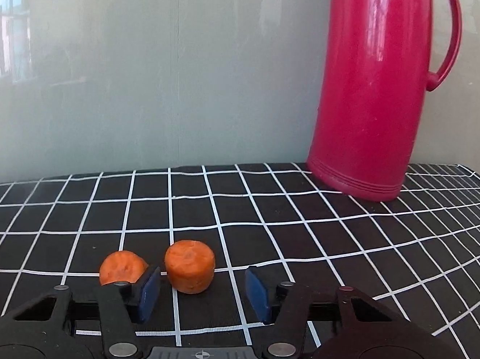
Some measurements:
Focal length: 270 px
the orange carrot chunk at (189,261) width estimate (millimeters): 30
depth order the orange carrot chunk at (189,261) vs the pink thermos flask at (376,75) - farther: pink thermos flask
